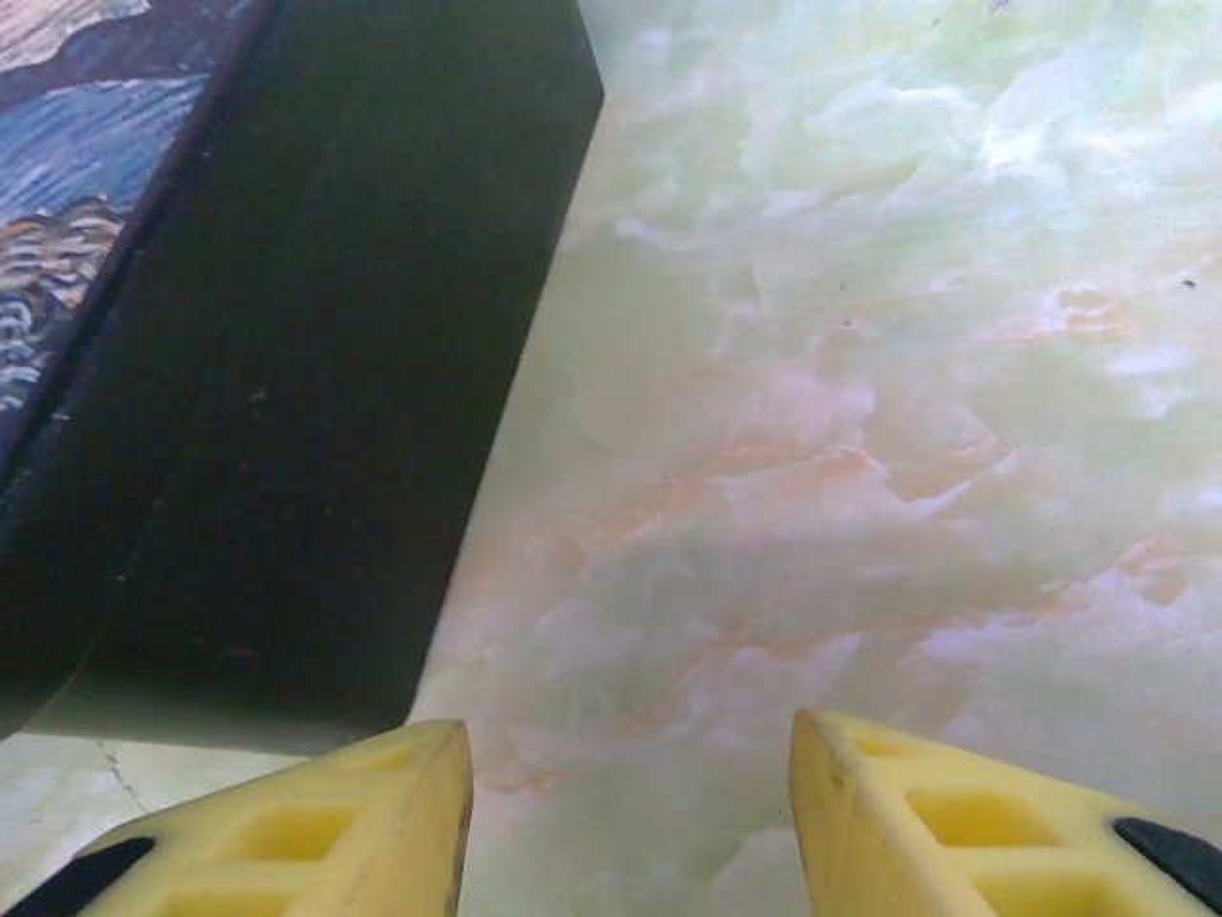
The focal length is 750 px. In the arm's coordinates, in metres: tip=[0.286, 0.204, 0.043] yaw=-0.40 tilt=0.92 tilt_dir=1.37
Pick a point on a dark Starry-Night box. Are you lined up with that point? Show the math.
Dark Starry-Night box: at (281, 211)
Where the gripper would land if lowered vertically: (684, 767)
Error right in the image ≈ -0.033 m
Error up in the image ≈ 0.062 m
Image right, in the arm's axes = (cos(yaw), sin(yaw)) = (cos(-0.40), sin(-0.40)) = (0.921, -0.389)
Image up, in the arm's axes = (-sin(yaw), cos(yaw)) = (0.389, 0.921)
Move = error right × image right + error up × image up = -0.033 × (0.921, -0.389) + 0.062 × (0.389, 0.921) = (-0.006, 0.070) m
Target = tip + move = (0.286, 0.204) + (-0.006, 0.070) = (0.280, 0.274) m
Length of the move = √((-0.006)² + 0.070²) = 0.070 m
Lined up (within 0.02 m)? 0.070 ≥ 0.02, so no
